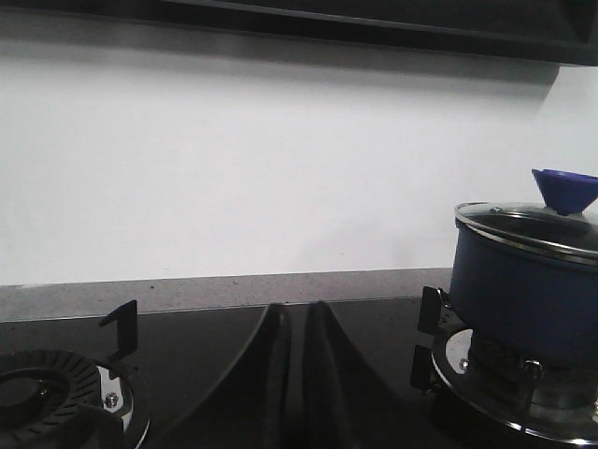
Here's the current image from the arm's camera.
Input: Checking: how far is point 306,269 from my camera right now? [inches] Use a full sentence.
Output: Point 306,269 appears at a camera distance of 25.2 in.
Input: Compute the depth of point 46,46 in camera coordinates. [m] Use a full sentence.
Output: The camera sees point 46,46 at a depth of 0.486 m.
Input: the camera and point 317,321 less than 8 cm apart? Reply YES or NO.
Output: NO
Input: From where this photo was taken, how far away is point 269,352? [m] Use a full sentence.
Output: Point 269,352 lies at roughly 0.086 m from the camera.
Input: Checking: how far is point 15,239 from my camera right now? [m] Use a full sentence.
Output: The camera sees point 15,239 at a depth of 0.532 m.
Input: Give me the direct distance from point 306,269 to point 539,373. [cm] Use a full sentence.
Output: distance from point 306,269 to point 539,373 is roughly 33.7 cm
